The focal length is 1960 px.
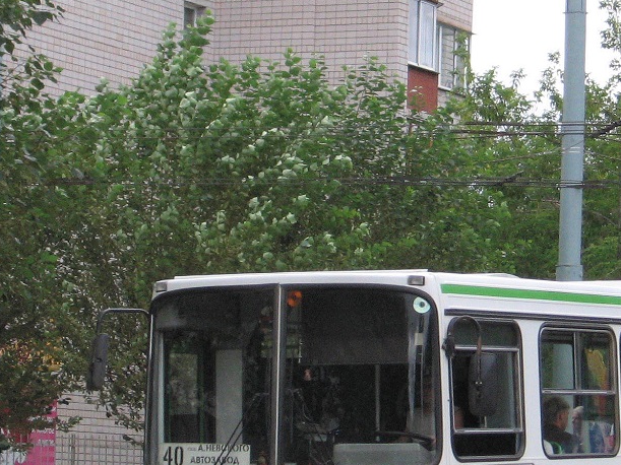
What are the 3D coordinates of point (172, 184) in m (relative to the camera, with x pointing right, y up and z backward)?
(-1.80, 0.63, -25.72)

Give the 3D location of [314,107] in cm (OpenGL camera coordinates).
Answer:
(6, 171, -2672)

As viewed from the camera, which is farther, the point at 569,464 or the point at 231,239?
the point at 231,239

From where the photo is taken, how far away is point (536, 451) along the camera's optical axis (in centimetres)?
1303

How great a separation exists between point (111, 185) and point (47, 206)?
1102 cm

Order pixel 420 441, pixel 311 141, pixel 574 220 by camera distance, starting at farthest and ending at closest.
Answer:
pixel 311 141
pixel 574 220
pixel 420 441

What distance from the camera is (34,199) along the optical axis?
1404 cm

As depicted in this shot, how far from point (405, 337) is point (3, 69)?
13.3 feet

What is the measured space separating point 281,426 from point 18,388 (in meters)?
15.5

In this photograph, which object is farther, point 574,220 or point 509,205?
point 509,205

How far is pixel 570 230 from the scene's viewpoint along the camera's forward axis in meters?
21.7

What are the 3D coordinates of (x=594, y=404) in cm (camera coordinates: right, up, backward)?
(200, -122, -1371)

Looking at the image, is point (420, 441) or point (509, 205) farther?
point (509, 205)

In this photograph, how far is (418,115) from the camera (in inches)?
1189

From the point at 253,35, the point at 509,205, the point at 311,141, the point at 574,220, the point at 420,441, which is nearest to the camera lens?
the point at 420,441

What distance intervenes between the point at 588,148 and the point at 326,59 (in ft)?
25.5

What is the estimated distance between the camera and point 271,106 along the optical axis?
26.6m

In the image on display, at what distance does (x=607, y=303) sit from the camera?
13996mm

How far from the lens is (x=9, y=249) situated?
44.6ft

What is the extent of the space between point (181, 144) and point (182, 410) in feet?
43.4

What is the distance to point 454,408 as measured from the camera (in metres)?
12.3

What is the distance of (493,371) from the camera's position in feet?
41.8

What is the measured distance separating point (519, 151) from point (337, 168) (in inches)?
341
